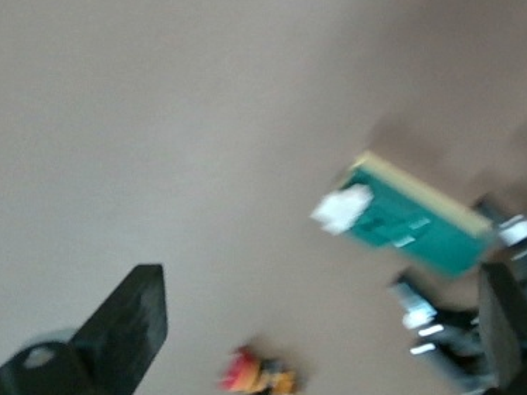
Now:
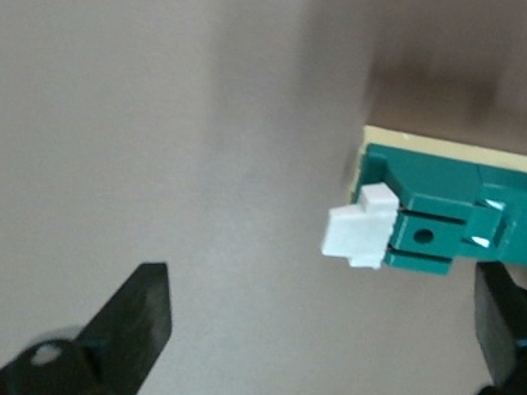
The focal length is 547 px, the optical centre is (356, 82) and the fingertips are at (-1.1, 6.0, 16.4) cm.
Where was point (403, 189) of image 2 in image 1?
[374, 193]
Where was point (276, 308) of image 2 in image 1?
[266, 240]
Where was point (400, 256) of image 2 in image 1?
[356, 231]
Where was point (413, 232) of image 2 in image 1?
[370, 219]
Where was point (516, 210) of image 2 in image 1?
[431, 228]
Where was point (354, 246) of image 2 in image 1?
[329, 217]
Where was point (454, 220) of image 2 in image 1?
[395, 220]
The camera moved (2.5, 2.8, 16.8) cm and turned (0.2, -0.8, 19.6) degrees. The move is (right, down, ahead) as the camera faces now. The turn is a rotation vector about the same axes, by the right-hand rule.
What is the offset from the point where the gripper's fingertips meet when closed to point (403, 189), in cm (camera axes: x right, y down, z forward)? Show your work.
In image 1: (374, 193)
Lens distortion: small
Corrected for the turn = (374, 193) rotated by (-0.2, 0.8, -19.6) degrees = (418, 181)
Disparity in x = 418 - 403 = 15 px
Pixels from centre = 418 - 356 = 62 px
Depth = (focal length × move right - pixels from centre × move ahead) / disparity = (547 × 2.5 - 62 × 16.8) / 15 = (1367.5 - 1041.6) / 15 = 325.9 / 15 = 21.7 cm
Right of the camera = (x - centre x) × depth / focal length = (403 - 356) × 21.7 / 547 = 1.9 cm
Down from the camera = (y - centre y) × depth / focal length = (189 - 82) × 21.7 / 547 = 4.2 cm
From the fingertips = (right, down, depth) - fingertips = (1.9, 4.2, 21.7) - (-1.1, 6.0, 16.4) = (3.0, -1.8, 5.3) cm
Would closing now pinch that exact spot? no
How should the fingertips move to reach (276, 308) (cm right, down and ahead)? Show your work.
In image 1: (266, 240)
Lens distortion: small
Corrected for the turn = (266, 240) rotated by (-0.2, 0.8, -19.6) degrees = (332, 262)
Disparity in x = 332 - 276 = 56 px
Pixels from centre = 332 - 356 = -24 px
Depth = (focal length × move right - pixels from centre × move ahead) / disparity = (547 × 2.5 - (-24) × 16.8) / 56 = (1367.5 - (-403.2)) / 56 = 1770.7 / 56 = 31.6 cm
Right of the camera = (x - centre x) × depth / focal length = (276 - 356) × 31.6 / 547 = -4.6 cm
Down from the camera = (y - centre y) × depth / focal length = (308 - 82) × 31.6 / 547 = 13.1 cm
From the fingertips = (right, down, depth) - fingertips = (-4.6, 13.1, 31.6) - (-1.1, 6.0, 16.4) = (-3.5, 7.1, 15.2) cm
Would closing now pinch that exact spot? no
